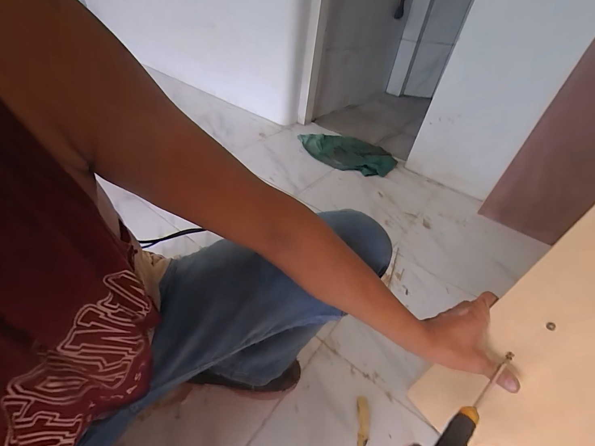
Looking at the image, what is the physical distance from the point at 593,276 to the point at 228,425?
23.51 inches

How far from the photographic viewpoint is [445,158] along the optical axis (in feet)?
4.553

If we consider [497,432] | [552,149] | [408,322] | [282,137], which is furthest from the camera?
[282,137]

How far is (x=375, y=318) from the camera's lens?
353 millimetres

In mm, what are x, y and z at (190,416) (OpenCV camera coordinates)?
(-201, 363, 537)

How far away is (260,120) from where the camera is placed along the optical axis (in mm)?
1684

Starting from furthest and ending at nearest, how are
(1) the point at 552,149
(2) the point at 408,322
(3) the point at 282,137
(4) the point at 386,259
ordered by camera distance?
(3) the point at 282,137
(1) the point at 552,149
(4) the point at 386,259
(2) the point at 408,322

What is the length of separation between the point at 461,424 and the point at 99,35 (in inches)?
19.06

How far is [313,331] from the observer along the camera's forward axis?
1.665ft

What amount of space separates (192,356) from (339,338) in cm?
41.2

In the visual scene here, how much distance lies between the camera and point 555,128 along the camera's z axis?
96.8 cm

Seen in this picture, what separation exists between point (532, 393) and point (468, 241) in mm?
710

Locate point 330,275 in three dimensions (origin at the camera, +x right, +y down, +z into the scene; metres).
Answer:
(0.036, 0.058, 0.316)

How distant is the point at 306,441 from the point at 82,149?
1.961ft

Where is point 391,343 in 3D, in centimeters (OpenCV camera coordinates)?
(22.4, 28.8, 68.1)

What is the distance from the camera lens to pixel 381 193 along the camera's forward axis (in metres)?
1.225

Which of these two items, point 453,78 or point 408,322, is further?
point 453,78

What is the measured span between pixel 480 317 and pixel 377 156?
117.7cm

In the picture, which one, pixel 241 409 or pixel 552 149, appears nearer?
pixel 241 409

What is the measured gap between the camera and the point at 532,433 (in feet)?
1.332

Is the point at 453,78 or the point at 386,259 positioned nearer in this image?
the point at 386,259

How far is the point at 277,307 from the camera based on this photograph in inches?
15.27

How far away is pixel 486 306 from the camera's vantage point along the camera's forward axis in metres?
0.398
